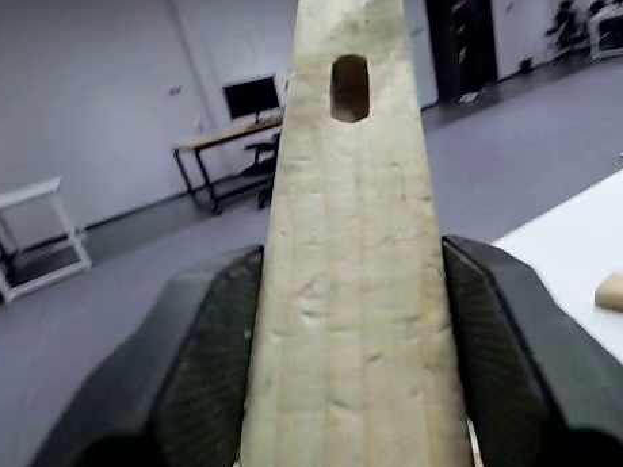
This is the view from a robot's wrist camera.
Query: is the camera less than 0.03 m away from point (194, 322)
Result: no
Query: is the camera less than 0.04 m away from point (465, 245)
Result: no
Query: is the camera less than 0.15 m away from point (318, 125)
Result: yes
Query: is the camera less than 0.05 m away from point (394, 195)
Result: no
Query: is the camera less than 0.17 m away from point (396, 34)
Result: yes
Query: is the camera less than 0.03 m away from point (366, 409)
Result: no
